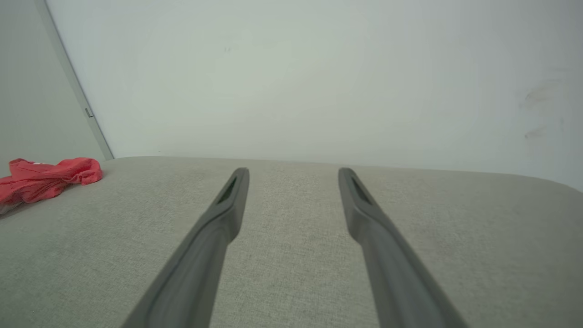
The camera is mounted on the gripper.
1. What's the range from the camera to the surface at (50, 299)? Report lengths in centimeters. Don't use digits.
Twenty-three centimetres.
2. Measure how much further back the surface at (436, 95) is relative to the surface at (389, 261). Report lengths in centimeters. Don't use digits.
Forty-five centimetres.
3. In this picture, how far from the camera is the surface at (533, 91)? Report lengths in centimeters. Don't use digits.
Forty-six centimetres.
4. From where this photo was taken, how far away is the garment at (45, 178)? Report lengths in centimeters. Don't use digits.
Forty-three centimetres.
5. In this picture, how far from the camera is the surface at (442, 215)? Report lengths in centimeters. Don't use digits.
Twenty-nine centimetres.
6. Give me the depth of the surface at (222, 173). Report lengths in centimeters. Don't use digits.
Forty-six centimetres.
